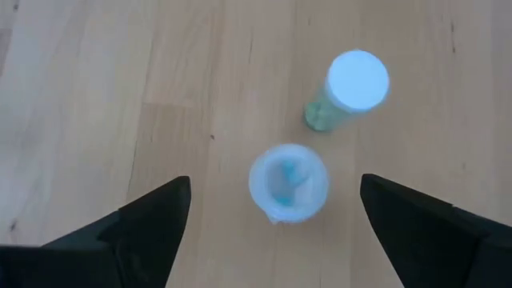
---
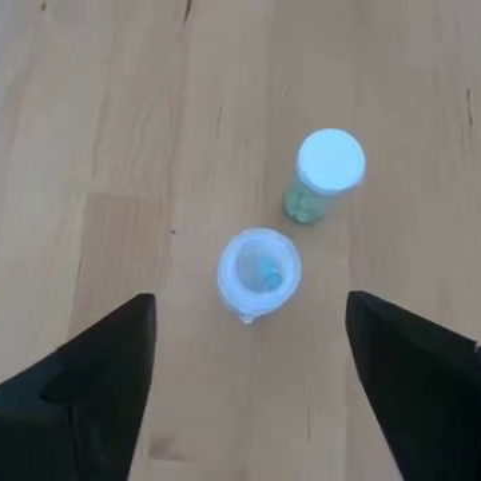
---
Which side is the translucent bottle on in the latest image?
right
